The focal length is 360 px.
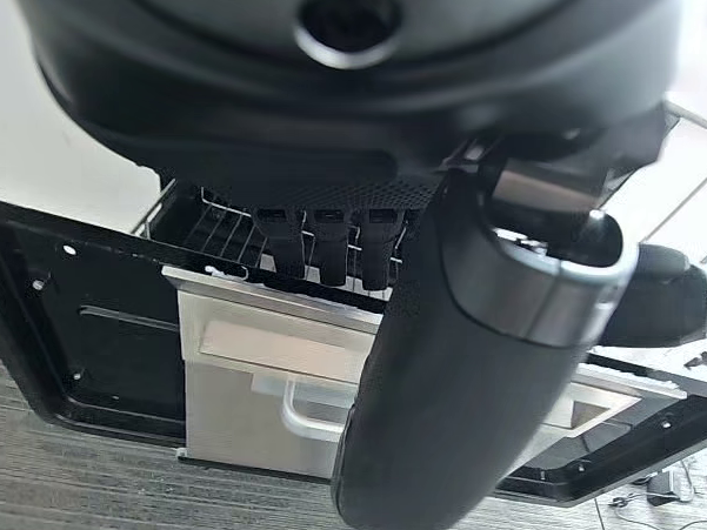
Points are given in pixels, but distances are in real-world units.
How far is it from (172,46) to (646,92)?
61 millimetres

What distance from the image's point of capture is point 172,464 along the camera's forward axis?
24.61 inches

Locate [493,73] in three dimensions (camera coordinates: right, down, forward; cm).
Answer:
(1.7, -2.4, 4.4)

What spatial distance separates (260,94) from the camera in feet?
0.156

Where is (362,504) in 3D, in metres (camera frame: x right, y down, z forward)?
(0.002, 0.058, 0.085)

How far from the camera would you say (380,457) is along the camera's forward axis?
79 mm

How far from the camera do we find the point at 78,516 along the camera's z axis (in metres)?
0.538

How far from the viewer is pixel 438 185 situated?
0.214 feet

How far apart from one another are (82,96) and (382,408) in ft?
0.240

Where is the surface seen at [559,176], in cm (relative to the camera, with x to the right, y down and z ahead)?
(3.0, -1.3, 5.2)

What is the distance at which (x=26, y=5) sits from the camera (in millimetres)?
42

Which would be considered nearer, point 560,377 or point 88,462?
point 560,377

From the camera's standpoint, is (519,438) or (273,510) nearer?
(519,438)

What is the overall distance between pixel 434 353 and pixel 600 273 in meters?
0.029

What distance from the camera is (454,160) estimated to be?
0.056 m

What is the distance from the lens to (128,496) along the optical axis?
0.574 m

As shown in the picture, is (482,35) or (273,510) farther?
(273,510)

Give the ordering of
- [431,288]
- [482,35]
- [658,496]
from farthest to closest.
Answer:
[658,496] → [431,288] → [482,35]

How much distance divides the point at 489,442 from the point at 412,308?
0.030 meters

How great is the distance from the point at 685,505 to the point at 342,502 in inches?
50.29

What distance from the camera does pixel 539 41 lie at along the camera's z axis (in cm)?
4.2

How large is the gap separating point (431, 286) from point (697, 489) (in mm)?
1373

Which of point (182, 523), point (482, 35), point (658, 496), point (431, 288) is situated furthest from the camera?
point (658, 496)
